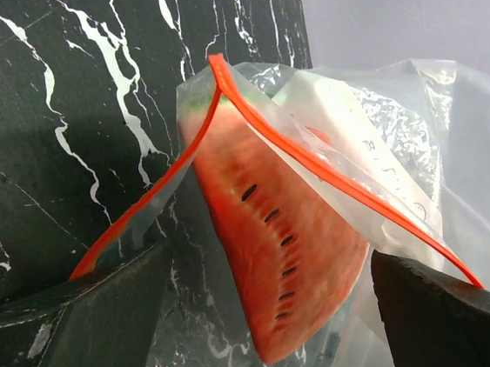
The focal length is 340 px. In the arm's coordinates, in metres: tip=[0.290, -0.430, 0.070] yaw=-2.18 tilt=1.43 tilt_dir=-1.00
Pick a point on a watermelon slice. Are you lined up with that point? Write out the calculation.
Watermelon slice: at (297, 256)
Going straight down, the gripper lands at: (268, 248)
Gap right in the image ≈ -0.013 m (measured in the arm's xy plane; from this camera angle, the point appears right of the landing spot)
Gap up in the image ≈ -0.006 m
Image right, in the arm's axes = (cos(yaw), sin(yaw)) = (cos(-2.18), sin(-2.18)) = (-0.572, -0.820)
Image up, in the arm's axes = (-sin(yaw), cos(yaw)) = (0.820, -0.572)
Move = gap right × image right + gap up × image up = -0.013 × (-0.572, -0.820) + (-0.006) × (0.820, -0.572) = (0.003, 0.014) m
Target = tip + move = (0.290, -0.430) + (0.003, 0.014) = (0.293, -0.416) m
Length of the move = √(0.003² + 0.014²) = 0.014 m
Lined up (within 0.02 m)? 0.014 < 0.02, so yes
